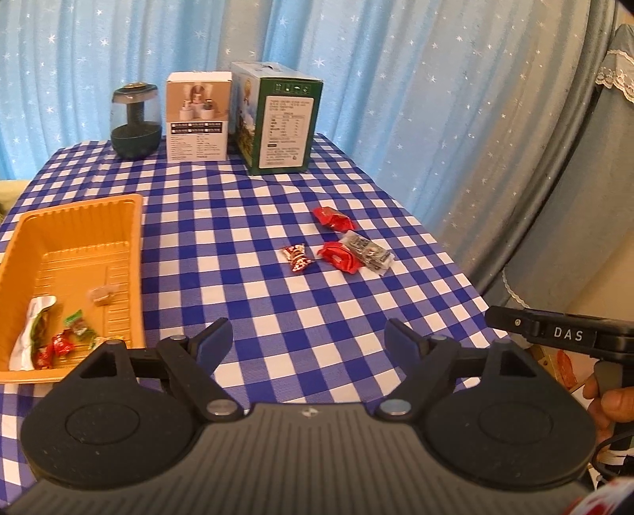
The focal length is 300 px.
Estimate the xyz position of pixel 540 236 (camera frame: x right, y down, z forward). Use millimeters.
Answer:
(967, -61, 962)

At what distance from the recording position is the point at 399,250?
0.490 m

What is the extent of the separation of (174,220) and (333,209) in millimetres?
280

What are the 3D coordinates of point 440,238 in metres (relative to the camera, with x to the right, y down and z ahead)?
(0.620, -0.060, 1.309)

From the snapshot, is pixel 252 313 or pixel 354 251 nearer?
pixel 252 313

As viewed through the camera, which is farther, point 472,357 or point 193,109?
point 193,109

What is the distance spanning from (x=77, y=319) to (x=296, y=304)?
0.275 metres

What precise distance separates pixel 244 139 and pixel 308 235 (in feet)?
0.869

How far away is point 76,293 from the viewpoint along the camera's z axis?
0.976ft

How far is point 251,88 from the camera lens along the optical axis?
0.492m

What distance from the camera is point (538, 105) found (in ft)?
2.552

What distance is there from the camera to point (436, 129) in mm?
871

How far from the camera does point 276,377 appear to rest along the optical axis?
0.292m

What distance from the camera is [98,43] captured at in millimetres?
558

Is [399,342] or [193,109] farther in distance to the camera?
[193,109]

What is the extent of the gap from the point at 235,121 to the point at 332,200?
11.95 inches

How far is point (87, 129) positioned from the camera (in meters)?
0.752

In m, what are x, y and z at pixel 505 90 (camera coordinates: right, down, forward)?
(0.722, -0.594, 0.797)

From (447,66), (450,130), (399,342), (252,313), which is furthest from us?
(450,130)

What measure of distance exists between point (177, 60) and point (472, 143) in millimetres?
1070

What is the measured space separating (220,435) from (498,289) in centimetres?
146.1

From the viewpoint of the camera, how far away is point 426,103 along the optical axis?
81.8 centimetres

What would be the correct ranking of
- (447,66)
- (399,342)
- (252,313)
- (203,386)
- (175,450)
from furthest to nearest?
1. (447,66)
2. (252,313)
3. (399,342)
4. (203,386)
5. (175,450)
